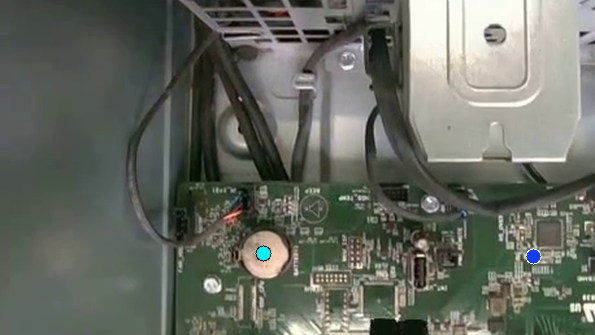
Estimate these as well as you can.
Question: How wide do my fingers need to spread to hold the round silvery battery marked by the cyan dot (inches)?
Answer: 0.8 inches

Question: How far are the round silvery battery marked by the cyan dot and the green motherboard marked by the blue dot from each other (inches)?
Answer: 4.6 inches

